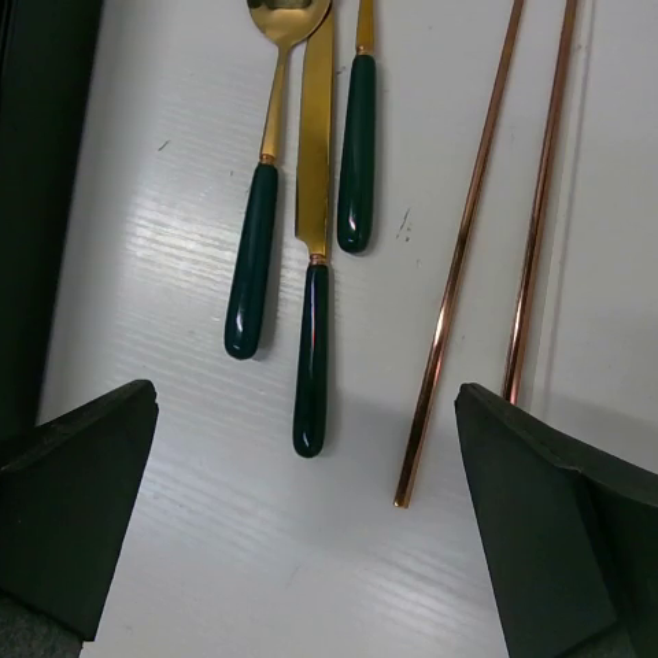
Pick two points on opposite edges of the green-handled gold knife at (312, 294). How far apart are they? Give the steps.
Real size ~ 18.2 cm
Edge pixels: (309, 457), (317, 30)
Size in the image = sqrt((317 - 309)**2 + (457 - 30)**2) = 427 px
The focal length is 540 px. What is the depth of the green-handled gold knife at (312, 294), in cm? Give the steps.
Distance = focal length * real size / size in the image = 540 * 18.2 / 427 = 23.0 cm
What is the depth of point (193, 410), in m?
0.244
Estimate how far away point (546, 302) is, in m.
0.215
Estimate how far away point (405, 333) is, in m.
0.227
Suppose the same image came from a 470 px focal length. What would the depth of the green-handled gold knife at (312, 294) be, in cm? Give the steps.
Distance = focal length * real size / size in the image = 470 * 18.2 / 427 = 20.0 cm
